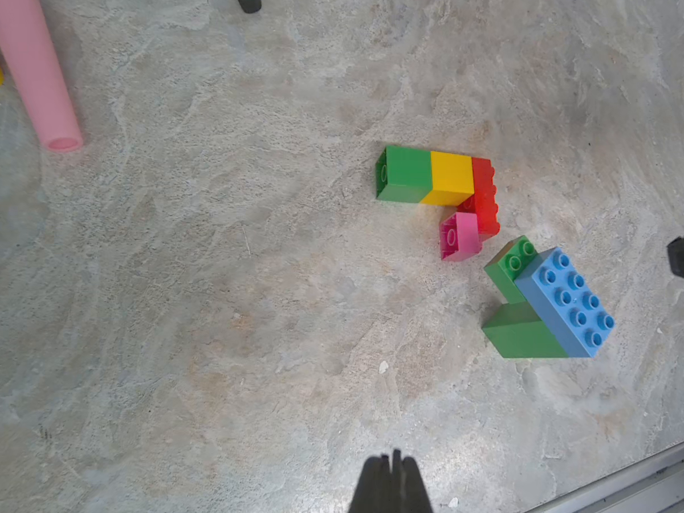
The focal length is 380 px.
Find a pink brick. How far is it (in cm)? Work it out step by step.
Location: (460, 235)
Edge pixels: (459, 211), (462, 260)
Apparent span = sqrt((462 - 459)^2 + (260 - 211)^2) = 49 px
Physical span ≈ 3.7 cm
Depth = focal length * physical span / apparent span = 380 * 3.7 / 49 = 28.7 cm
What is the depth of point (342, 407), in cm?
27.2
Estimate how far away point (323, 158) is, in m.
0.308
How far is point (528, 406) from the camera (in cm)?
32.0
